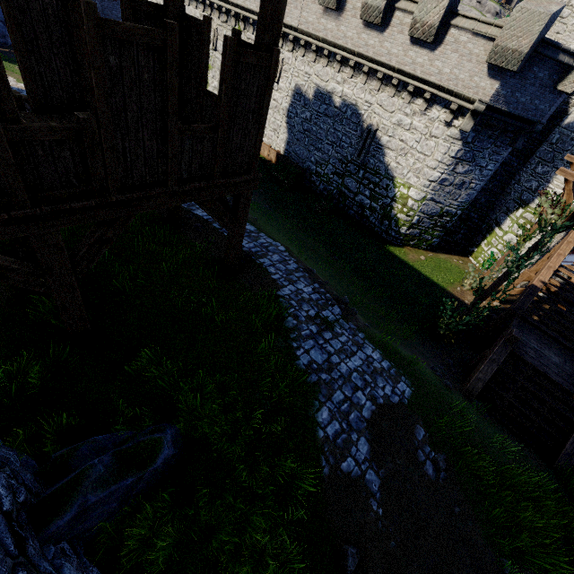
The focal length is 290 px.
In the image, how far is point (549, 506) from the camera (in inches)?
271

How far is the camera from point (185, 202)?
216 inches

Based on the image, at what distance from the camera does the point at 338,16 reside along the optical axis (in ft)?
52.6

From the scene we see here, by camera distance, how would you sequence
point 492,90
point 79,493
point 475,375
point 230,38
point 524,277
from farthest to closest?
point 524,277 > point 492,90 > point 475,375 > point 230,38 > point 79,493

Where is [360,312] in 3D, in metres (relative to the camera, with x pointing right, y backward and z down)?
(2.88, -11.31, 1.01)

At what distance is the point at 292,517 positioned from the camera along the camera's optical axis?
16.3ft

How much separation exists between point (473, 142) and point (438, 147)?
5.31 feet

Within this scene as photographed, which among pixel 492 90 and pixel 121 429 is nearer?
pixel 121 429

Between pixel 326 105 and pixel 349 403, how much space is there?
19.1 meters

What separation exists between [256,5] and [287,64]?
406 centimetres

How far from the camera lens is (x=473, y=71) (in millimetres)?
13195

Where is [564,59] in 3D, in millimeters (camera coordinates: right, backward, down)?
(11704, -12102, -9587)

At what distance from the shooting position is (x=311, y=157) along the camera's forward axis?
21078 millimetres

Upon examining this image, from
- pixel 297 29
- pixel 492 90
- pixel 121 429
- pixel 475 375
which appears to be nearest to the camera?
pixel 121 429

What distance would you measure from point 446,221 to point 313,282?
43.7 ft

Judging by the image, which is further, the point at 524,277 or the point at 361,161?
the point at 361,161

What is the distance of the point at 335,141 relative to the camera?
19359 millimetres

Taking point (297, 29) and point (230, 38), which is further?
point (297, 29)

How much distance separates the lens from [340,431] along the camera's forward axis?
239 inches

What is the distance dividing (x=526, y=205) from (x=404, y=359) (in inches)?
614

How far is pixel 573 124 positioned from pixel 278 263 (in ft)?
61.6

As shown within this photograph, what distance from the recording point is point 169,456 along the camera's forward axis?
4.56 metres

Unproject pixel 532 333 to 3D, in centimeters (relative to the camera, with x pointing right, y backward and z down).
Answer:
(1001, -1171, 188)
